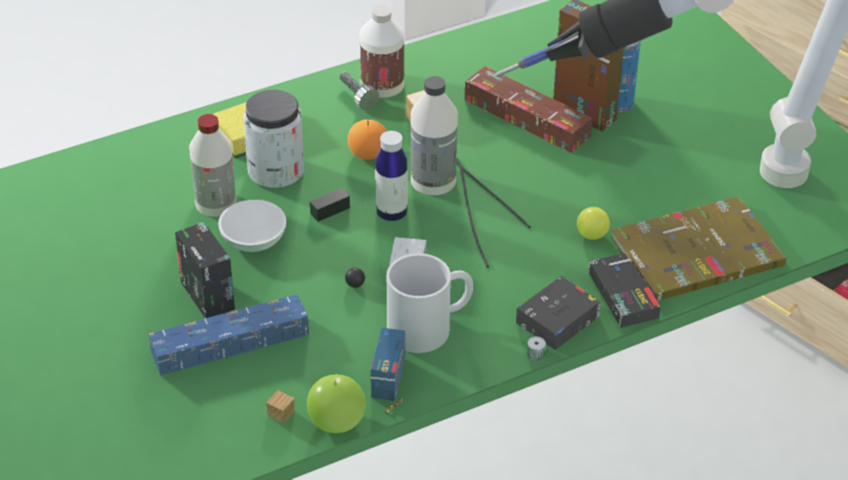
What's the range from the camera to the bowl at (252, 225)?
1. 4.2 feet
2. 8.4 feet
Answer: 2
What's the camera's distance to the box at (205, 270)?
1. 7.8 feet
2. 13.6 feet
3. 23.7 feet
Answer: 1
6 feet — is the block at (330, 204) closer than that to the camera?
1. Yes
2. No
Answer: 2
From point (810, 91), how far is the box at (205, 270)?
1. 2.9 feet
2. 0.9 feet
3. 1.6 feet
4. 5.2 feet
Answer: 1
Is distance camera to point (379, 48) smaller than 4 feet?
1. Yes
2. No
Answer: 2
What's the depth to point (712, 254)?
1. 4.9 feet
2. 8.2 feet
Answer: 2
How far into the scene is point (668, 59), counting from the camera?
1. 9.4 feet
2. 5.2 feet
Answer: 1
